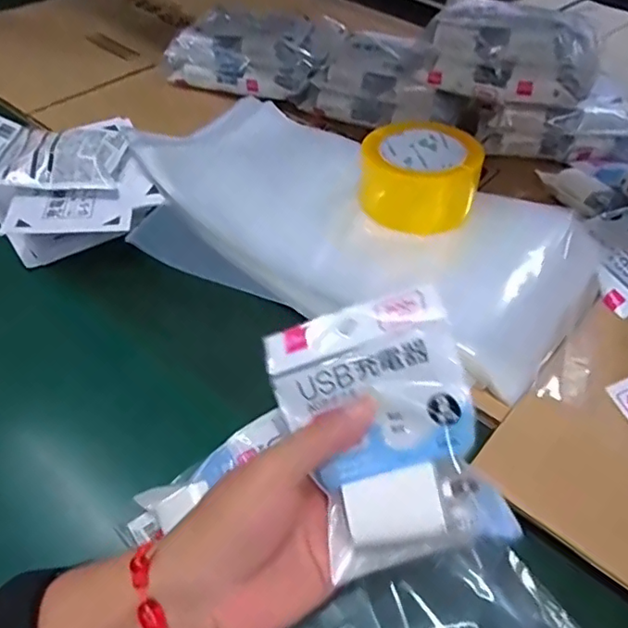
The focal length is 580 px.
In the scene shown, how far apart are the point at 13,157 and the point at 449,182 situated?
40.3 centimetres

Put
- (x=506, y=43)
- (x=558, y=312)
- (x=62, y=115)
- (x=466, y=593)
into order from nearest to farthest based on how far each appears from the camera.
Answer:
(x=466, y=593) < (x=558, y=312) < (x=506, y=43) < (x=62, y=115)

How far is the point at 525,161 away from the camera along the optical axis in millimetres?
649

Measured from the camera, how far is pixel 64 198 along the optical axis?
20.19 inches

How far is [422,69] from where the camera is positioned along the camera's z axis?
2.058 ft

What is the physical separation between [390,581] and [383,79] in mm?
526

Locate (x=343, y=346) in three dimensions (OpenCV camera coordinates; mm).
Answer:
(15, 17, 297)

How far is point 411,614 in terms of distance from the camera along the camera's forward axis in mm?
333

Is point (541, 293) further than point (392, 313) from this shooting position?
Yes

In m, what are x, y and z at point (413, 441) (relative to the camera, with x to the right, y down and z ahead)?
(0.047, 0.060, 0.274)

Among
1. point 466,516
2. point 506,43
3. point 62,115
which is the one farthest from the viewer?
point 62,115

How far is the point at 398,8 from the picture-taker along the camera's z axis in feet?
3.018

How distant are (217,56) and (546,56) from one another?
1.182ft

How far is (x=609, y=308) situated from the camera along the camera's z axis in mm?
510

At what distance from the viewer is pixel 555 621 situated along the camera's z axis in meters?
0.341

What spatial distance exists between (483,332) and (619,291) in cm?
13.7

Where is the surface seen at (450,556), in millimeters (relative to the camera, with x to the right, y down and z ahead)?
(82, 146, 349)

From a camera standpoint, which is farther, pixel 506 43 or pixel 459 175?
pixel 506 43

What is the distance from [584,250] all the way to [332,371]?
33.5 cm

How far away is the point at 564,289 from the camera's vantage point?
499mm

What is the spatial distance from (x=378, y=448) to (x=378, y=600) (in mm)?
117

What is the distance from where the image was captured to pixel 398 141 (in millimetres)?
552
